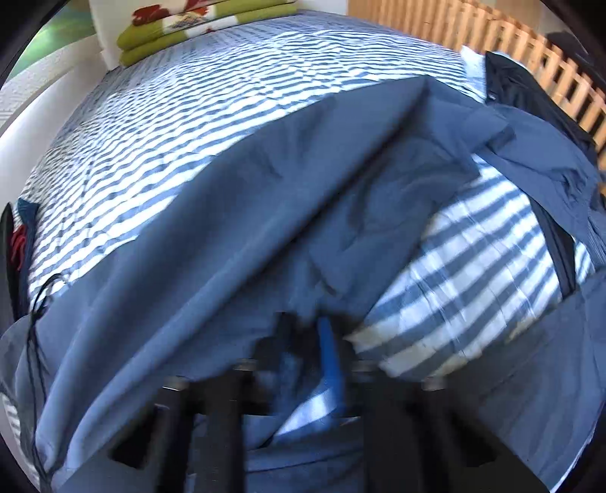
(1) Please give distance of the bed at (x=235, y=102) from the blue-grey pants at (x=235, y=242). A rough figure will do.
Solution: Roughly 22 cm
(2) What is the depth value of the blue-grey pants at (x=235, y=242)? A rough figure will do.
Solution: Roughly 14 cm
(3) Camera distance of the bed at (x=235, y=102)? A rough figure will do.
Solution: Roughly 24 cm
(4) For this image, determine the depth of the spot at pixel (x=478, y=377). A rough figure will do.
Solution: Roughly 10 cm
